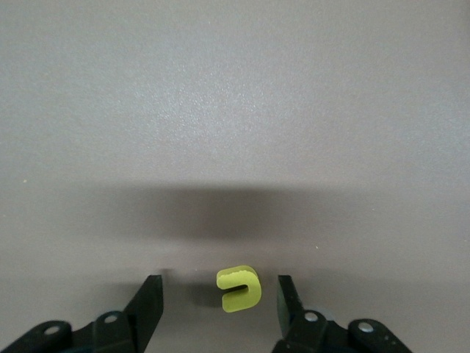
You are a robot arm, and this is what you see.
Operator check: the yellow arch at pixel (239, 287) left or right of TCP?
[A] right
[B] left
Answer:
A
